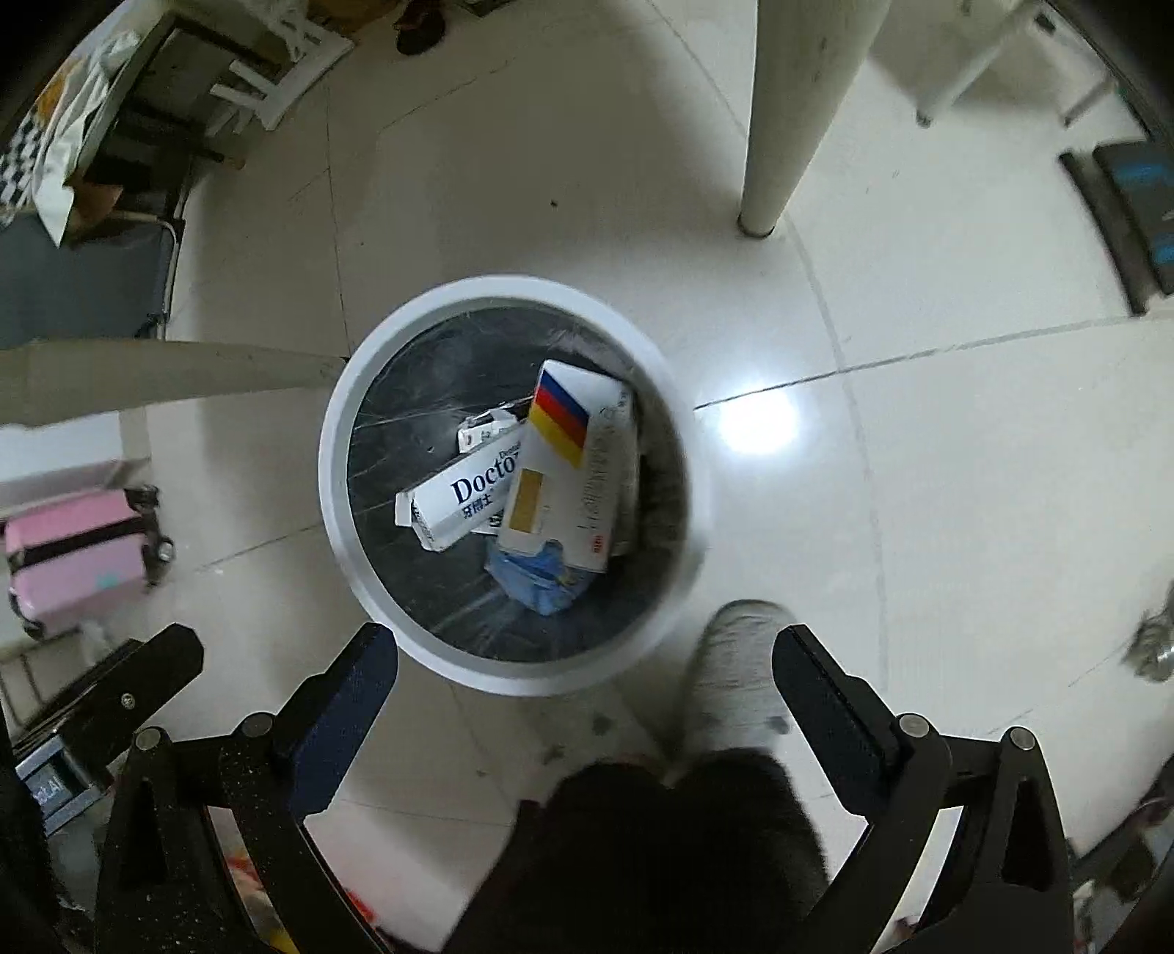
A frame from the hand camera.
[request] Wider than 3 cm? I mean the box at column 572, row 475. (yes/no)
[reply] yes
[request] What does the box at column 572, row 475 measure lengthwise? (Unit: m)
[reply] about 0.115 m
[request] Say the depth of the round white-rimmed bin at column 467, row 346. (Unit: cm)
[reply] about 27.5 cm
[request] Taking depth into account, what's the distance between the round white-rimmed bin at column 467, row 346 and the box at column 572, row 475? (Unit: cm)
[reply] about 10.9 cm
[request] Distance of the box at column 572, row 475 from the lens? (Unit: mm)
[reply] about 285 mm
